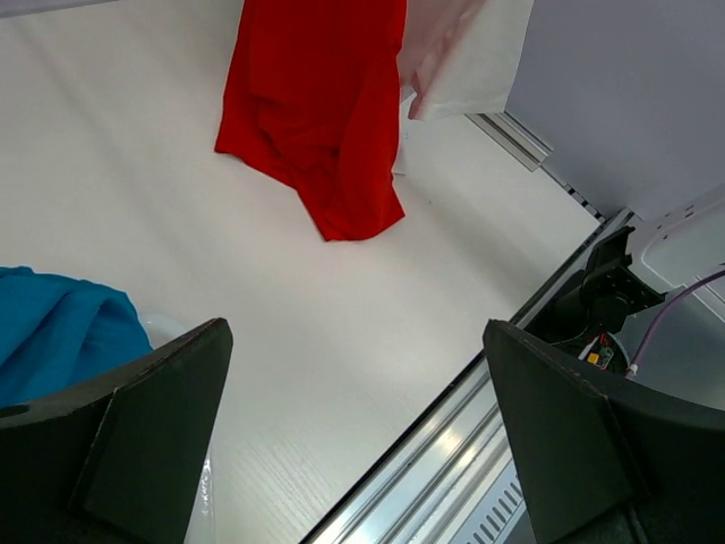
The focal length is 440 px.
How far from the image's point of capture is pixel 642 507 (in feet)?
0.215

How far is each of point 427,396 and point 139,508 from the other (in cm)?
40.3

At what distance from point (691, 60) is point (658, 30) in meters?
0.060

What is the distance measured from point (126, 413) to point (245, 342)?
363 millimetres

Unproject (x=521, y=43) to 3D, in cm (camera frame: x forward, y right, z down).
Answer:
(41.0, 14.8, -21.8)

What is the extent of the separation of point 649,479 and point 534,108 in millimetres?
776

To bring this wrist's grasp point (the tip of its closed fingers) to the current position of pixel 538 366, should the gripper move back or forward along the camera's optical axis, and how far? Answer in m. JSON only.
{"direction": "back", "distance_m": 0.045}

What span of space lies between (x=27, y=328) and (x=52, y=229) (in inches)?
9.58

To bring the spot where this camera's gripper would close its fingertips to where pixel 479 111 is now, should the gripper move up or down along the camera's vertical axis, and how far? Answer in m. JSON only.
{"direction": "up", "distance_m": 0.193}

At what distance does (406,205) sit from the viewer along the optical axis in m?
0.602

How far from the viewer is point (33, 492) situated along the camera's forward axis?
6.5 centimetres

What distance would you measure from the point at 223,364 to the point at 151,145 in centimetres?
47.5

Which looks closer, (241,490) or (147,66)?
(241,490)

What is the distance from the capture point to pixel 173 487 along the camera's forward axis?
109mm

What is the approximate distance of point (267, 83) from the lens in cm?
51.6

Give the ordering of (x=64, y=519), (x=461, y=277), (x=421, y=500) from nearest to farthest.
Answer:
(x=64, y=519)
(x=421, y=500)
(x=461, y=277)

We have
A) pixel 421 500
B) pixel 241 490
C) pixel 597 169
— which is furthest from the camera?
pixel 597 169

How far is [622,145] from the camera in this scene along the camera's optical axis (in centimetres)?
69.3

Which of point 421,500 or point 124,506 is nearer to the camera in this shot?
point 124,506

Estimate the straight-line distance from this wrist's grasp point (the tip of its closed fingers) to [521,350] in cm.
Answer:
5.4

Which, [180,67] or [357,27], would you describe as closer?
[357,27]

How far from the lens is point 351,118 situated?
456mm

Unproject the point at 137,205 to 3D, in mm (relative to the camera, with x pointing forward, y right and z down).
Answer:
(483, -249, -78)

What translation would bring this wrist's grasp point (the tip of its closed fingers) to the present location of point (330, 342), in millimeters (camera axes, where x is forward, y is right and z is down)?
(320, -34, 51)

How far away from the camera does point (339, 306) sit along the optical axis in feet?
1.621

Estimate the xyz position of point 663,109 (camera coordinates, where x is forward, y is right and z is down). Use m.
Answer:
(0.632, 0.433, -0.241)

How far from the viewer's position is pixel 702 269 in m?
0.395
